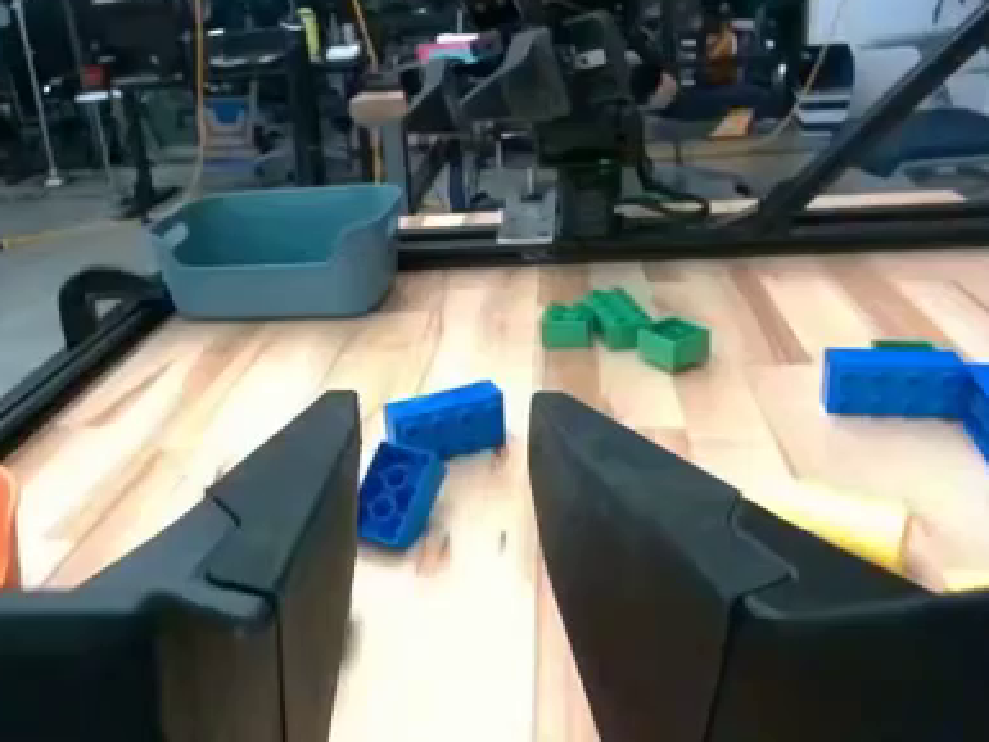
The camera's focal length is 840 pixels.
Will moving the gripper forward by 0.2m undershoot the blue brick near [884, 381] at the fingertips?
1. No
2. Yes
2
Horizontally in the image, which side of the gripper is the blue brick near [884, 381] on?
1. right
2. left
1
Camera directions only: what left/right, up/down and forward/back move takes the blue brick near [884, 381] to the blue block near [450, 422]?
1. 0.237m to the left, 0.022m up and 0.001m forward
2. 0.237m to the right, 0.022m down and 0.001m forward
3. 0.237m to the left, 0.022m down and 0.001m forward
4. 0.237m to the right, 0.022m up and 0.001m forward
3
